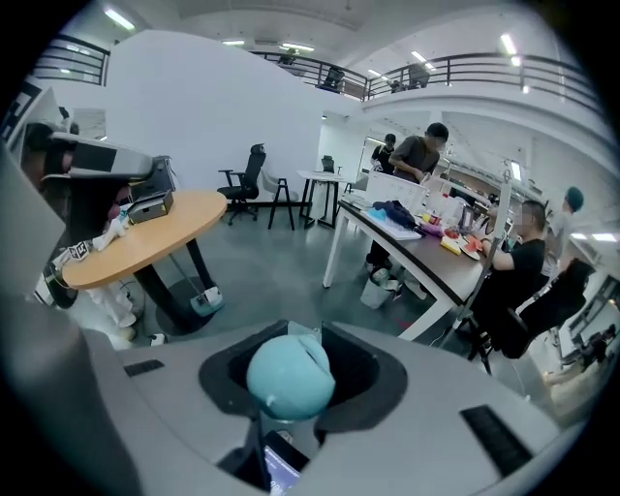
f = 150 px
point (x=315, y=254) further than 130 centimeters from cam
Yes
